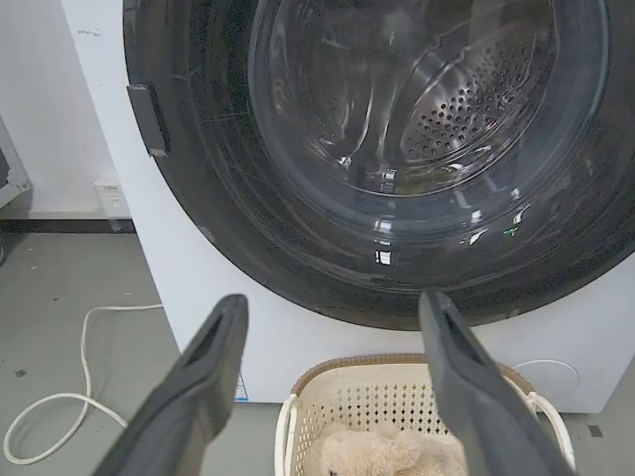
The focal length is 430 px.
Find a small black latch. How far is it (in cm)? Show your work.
Pixel: (142, 94)
Edge pixels: (138, 84), (161, 155)
Span in pixels = sqrt((161 - 138)^2 + (155 - 84)^2) = 75 px
True span: about 6.0 cm
Depth = focal length * true span / span in pixels = 430 * 6.0 / 75 = 34.4 cm
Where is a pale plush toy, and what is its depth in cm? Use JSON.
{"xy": [386, 472], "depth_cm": 47.3}
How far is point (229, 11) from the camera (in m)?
0.349
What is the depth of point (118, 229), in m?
1.159
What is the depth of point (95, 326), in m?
0.871
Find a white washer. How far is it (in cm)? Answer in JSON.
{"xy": [610, 67], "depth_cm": 36.1}
